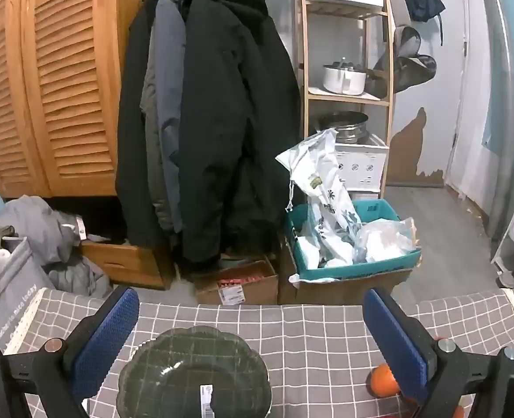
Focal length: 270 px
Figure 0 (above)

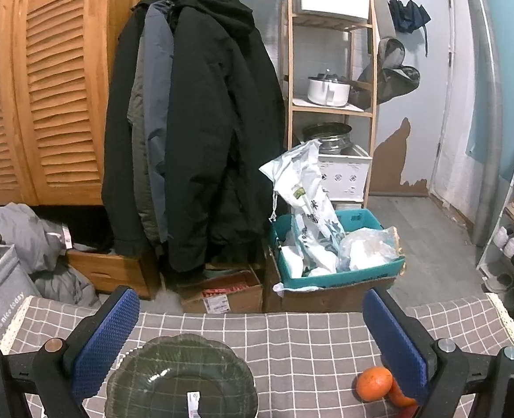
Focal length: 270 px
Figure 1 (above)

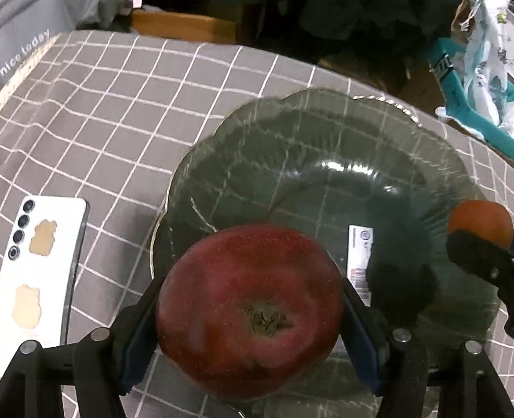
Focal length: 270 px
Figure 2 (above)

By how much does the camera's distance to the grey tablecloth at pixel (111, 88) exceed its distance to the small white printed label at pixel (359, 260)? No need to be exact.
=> Around 43 mm
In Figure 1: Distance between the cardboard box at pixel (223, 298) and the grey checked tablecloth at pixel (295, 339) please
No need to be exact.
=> Around 415 mm
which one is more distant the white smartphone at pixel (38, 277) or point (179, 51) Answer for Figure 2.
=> Point (179, 51)
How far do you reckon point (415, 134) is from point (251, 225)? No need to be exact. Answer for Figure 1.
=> Around 1521 mm
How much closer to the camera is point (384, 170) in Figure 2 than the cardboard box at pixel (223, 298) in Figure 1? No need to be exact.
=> 608 mm
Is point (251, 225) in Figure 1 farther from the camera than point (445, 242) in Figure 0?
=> No
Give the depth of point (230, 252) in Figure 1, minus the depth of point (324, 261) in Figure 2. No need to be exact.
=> 955 mm
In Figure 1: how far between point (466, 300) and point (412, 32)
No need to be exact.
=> Around 1627 mm
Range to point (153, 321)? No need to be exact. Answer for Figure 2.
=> Around 84 mm
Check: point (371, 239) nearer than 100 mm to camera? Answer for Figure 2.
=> No
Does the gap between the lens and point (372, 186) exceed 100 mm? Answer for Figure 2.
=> Yes
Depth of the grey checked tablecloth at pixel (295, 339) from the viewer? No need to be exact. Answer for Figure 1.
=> Around 443 mm
